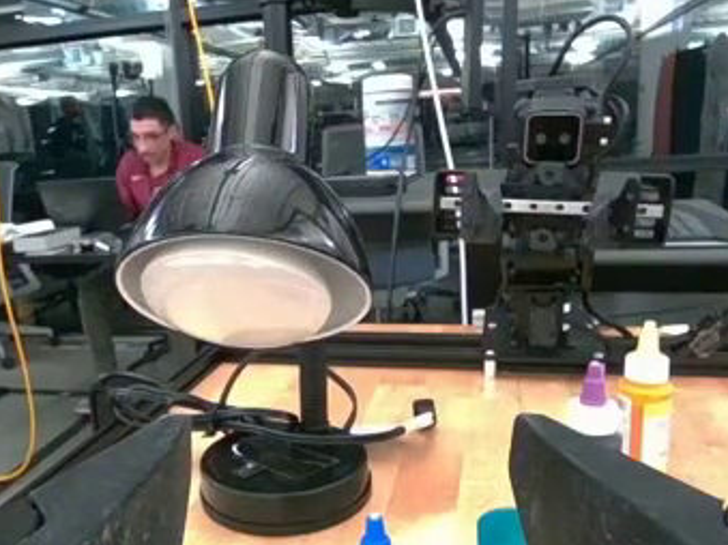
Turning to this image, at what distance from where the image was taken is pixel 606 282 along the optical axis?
102.1cm

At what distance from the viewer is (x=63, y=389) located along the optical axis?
3046 mm

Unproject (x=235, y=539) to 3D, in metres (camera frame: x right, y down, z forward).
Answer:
(-0.087, 0.180, 0.450)

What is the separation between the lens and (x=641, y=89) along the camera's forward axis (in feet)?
9.803

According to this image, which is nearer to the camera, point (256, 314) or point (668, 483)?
point (668, 483)

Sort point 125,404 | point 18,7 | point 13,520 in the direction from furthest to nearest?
point 18,7 → point 125,404 → point 13,520

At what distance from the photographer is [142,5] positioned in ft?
11.808

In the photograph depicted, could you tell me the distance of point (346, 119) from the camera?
2.600 m

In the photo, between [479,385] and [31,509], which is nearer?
[31,509]

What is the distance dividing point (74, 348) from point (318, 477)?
140.34 inches

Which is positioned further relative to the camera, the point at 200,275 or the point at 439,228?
the point at 439,228

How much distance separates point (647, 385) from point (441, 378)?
27.3 centimetres

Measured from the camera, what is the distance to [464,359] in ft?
2.535

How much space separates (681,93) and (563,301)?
2589mm

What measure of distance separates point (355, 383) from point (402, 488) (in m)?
0.227

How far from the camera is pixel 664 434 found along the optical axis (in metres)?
0.505

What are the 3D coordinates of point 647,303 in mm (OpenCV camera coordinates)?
(392, 46, 1013)

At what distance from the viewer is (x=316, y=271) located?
349 mm

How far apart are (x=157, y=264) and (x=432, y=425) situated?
36.2 centimetres

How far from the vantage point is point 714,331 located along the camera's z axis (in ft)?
2.407

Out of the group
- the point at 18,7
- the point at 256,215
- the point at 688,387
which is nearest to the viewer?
the point at 256,215

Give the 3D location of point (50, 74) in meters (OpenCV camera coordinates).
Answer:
(-1.686, -1.067, 3.646)

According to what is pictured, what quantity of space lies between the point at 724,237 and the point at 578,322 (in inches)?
16.76
